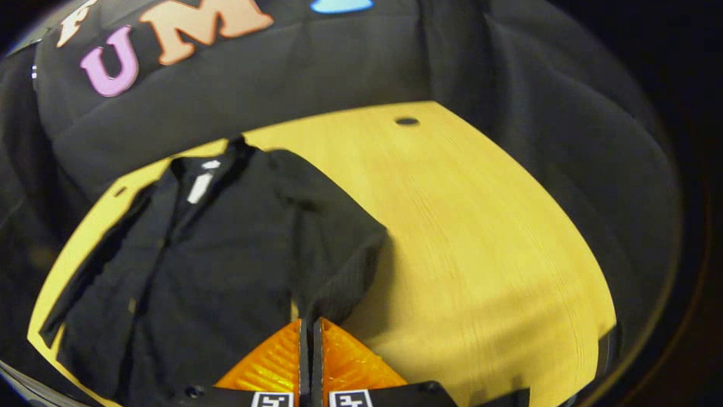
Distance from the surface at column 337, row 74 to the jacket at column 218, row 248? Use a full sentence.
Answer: The vector from the jacket at column 218, row 248 to the surface at column 337, row 74 has a length of 62.8 centimeters.
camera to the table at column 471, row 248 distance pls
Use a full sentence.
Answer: From the lens, the table at column 471, row 248 is about 25.6 centimeters away.
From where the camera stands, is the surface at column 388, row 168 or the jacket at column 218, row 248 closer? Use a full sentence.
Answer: The nearer to the camera, of the surface at column 388, row 168 and the jacket at column 218, row 248, is the jacket at column 218, row 248.
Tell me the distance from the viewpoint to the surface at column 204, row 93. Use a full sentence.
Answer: The distance from the camera to the surface at column 204, row 93 is 60.2 centimeters.
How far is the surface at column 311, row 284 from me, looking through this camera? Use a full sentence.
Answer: The range from the camera to the surface at column 311, row 284 is 23.3 centimeters.
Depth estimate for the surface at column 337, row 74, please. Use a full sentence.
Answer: Along the camera's viewing axis, the surface at column 337, row 74 is 65.1 centimeters out.
